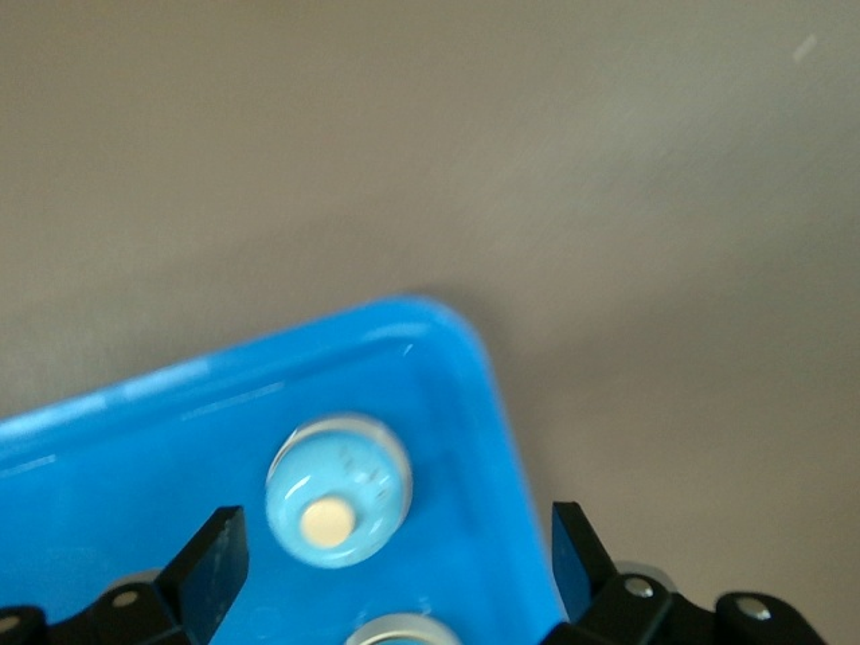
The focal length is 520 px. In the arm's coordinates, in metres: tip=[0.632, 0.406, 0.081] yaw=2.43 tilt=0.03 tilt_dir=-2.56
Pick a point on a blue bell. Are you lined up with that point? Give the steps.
Blue bell: at (336, 493)
Where the gripper would land: (406, 439)
Offset right in the image ≈ -0.027 m
Offset up in the image ≈ -0.011 m
Image right, in the arm's axes = (cos(yaw), sin(yaw)) = (cos(2.43), sin(2.43)) = (-0.757, 0.653)
Image up, in the arm's axes = (-sin(yaw), cos(yaw)) = (-0.653, -0.757)
Move = offset right · image right + offset up · image up = -0.027 · (-0.757, 0.653) + (-0.011) · (-0.653, -0.757) = (0.028, -0.009) m
Target = tip + move = (0.632, 0.406) + (0.028, -0.009) = (0.660, 0.397) m
Length of the move = √(0.028² + (-0.009)²) = 0.029 m
Lined up (within 0.02 m)? 0.029 ≥ 0.02, so no
